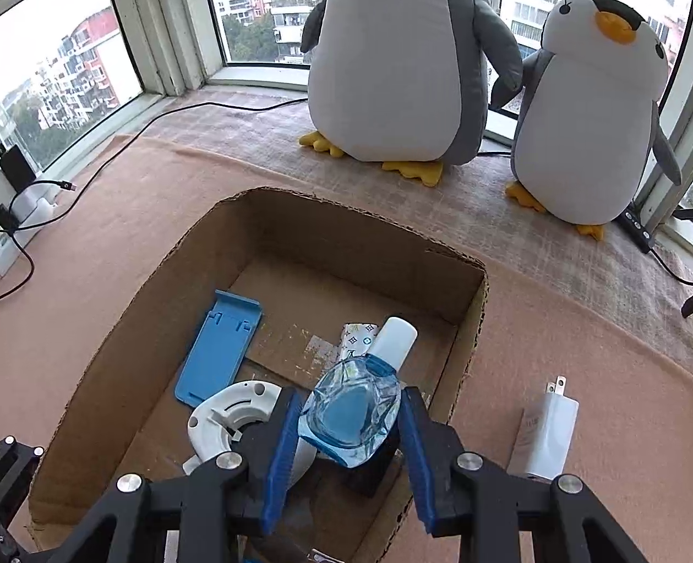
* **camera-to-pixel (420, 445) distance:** 3.3 inches.
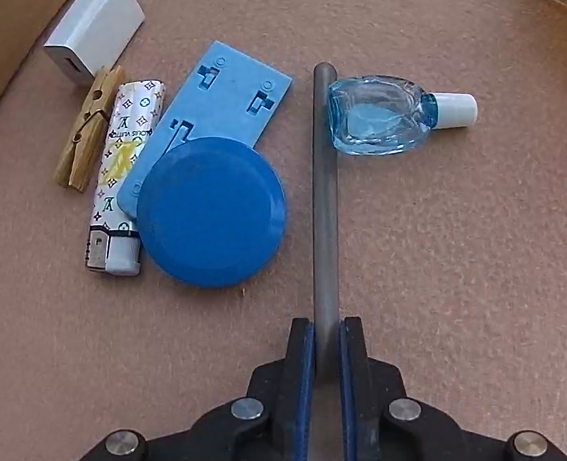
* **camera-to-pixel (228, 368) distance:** 5.1 inches.
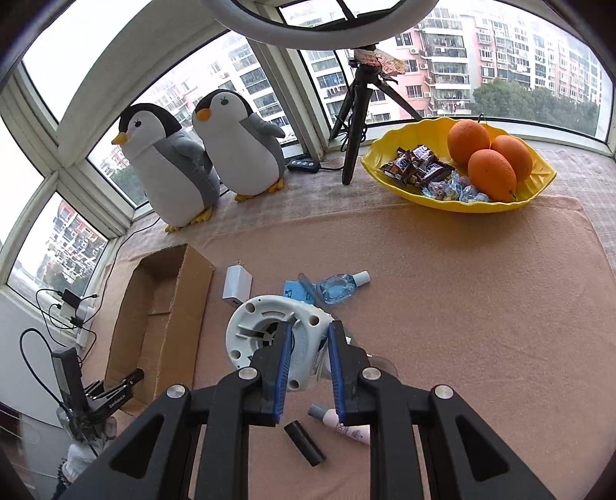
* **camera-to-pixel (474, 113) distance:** 12.7 inches.
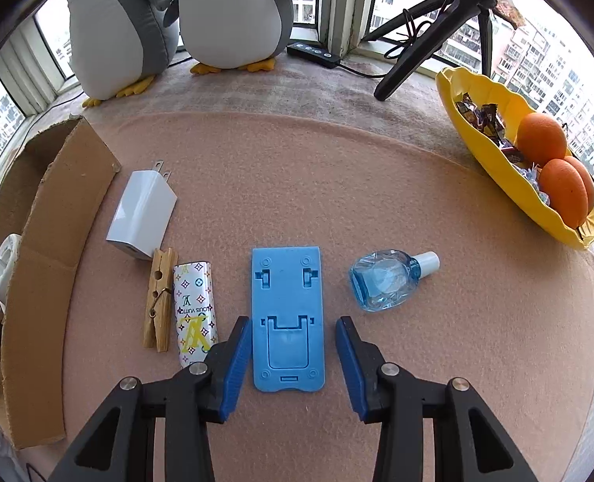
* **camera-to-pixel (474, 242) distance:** 5.6 inches.
